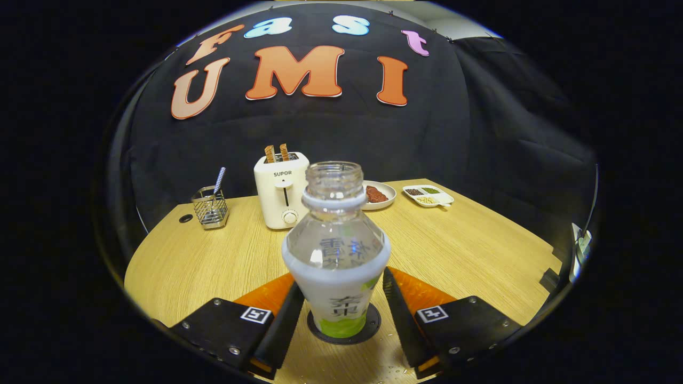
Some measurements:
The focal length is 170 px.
**Question:** Estimate depth: the dark round coaster at 374,323. [mm] Format: JSON
**Answer:** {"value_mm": 160}

**Question:** What's the z-distance of the white toaster at 282,189 from the camera in mm? Format: JSON
**Answer:** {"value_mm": 316}

**Question:** If I'm looking through this camera, how far away is pixel 469,305 in mm? Format: JSON
**Answer:** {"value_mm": 61}

**Question:** Please tell me whether the wooden table at 469,250 or pixel 308,268 is farther from the camera. Format: JSON
**Answer:** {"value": "wooden table at 469,250"}

**Question:** Which lies at a shorter distance from the camera: pixel 220,147 or pixel 433,175? Format: JSON
**Answer:** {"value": "pixel 220,147"}

**Question:** need distance the wooden table at 469,250 to the white toaster at 282,189
[mm] Format: JSON
**Answer:** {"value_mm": 404}

**Question:** Does pixel 340,197 or pixel 463,292 sit farther from the camera? Format: JSON
**Answer:** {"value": "pixel 463,292"}

**Question:** Depth reading at pixel 260,179 in mm? Format: JSON
**Answer:** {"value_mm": 305}

